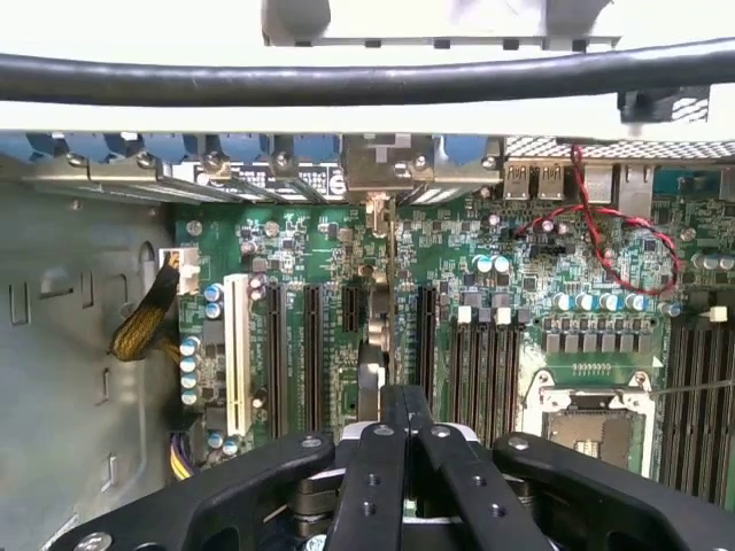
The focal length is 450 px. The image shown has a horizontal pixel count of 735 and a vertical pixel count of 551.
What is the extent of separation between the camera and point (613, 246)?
246mm

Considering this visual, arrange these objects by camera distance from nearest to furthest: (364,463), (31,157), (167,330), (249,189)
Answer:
(364,463)
(31,157)
(249,189)
(167,330)

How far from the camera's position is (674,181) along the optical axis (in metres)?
0.239

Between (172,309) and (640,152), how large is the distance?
240 mm

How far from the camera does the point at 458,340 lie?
0.812 ft

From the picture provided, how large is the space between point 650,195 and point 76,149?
235 mm

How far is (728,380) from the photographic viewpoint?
0.835ft

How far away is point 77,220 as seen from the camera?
0.171 meters

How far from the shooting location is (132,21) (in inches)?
9.69

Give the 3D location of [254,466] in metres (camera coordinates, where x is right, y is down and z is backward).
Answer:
(-0.024, 0.039, -0.095)

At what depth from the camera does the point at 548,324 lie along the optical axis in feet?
0.817

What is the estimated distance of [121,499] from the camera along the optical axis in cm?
20.5

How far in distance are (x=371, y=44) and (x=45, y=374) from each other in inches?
8.79

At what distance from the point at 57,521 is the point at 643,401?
0.285 meters

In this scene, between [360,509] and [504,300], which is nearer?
[360,509]

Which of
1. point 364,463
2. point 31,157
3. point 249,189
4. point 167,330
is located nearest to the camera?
point 364,463

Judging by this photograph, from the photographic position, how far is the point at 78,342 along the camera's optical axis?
0.174m

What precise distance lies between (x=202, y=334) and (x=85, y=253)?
3.31 inches

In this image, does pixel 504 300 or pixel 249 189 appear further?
pixel 504 300

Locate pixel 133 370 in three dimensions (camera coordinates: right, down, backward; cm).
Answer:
(-11.2, 4.3, -21.6)

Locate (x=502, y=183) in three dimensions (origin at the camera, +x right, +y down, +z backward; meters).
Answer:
(0.069, -0.050, -0.229)

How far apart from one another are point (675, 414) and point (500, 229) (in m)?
0.148

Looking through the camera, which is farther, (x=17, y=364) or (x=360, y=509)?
(x=17, y=364)
